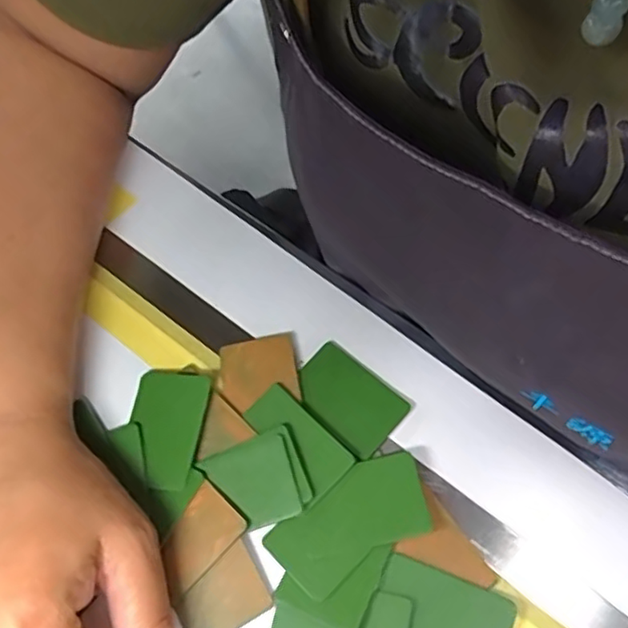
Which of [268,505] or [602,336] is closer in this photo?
[602,336]

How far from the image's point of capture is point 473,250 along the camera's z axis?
225mm

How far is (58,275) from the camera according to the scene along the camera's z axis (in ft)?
0.922

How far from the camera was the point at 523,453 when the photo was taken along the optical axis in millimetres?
279

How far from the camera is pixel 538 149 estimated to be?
0.197m

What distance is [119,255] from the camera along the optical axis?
0.329 metres

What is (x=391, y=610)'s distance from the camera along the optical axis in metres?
0.243

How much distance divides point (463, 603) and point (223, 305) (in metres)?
0.174

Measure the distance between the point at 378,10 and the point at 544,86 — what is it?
0.068 meters

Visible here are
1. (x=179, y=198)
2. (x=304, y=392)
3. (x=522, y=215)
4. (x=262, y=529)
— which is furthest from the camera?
(x=179, y=198)

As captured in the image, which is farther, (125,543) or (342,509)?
(342,509)

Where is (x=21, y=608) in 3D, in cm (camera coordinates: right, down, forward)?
(-9.1, 9.1, 19.4)

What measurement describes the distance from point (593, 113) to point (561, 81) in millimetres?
14

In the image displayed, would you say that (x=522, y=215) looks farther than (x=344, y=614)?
No

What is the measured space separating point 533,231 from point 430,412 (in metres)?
0.115

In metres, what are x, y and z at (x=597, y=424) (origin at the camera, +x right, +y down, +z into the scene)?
(0.108, 0.043, 0.240)

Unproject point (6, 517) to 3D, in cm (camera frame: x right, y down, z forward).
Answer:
(-10.6, 7.0, 21.6)

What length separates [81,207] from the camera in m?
0.304

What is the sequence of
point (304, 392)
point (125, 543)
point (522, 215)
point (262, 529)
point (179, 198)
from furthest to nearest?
point (179, 198) → point (304, 392) → point (262, 529) → point (125, 543) → point (522, 215)

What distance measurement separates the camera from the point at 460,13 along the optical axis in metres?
0.216

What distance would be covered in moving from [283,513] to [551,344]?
0.126 meters

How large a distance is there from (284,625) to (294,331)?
13.0 cm

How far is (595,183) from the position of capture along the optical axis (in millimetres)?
195
